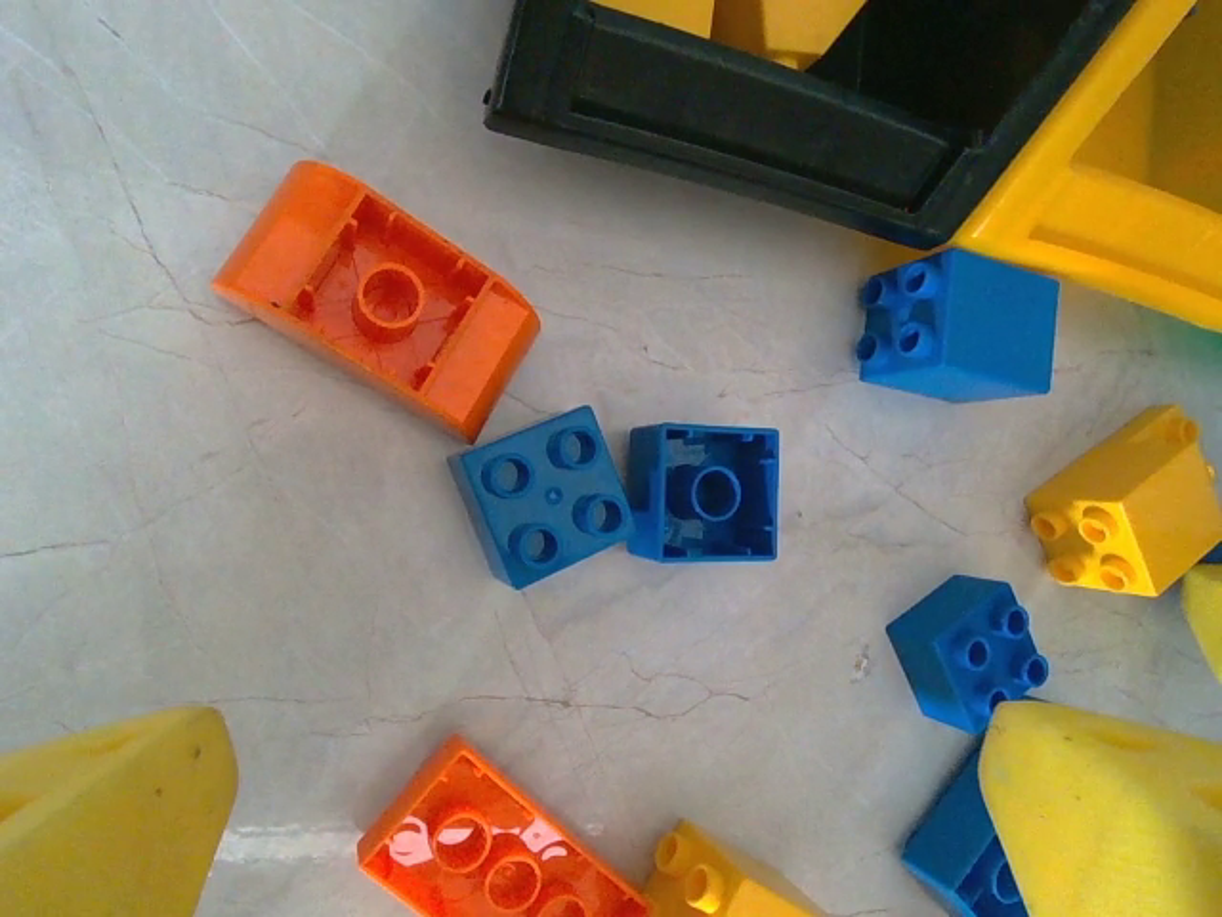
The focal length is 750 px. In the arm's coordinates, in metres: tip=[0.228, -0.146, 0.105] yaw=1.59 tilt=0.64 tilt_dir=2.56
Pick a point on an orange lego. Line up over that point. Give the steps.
Orange lego: at (487, 860)
Going straight down, the gripper lands at: (456, 633)
Error right in the image ~ 0.005 m
Error up in the image ~ -0.049 m
Image right, in the arm's axes = (cos(yaw), sin(yaw)) = (cos(1.59), sin(1.59)) = (-0.019, 1.000)
Image up, in the arm's axes = (-sin(yaw), cos(yaw)) = (-1.000, -0.019)
Move = error right * image right + error up * image up = 0.005 * (-0.019, 1.000) + (-0.049) * (-1.000, -0.019) = (0.049, 0.006) m
New position = tip + move = (0.228, -0.146) + (0.049, 0.006) = (0.277, -0.140) m
Distance to move = sqrt(0.049**2 + 0.006**2) = 0.049 m
Lined up before moving (within 0.02 m)? 0.049 >= 0.02, so no
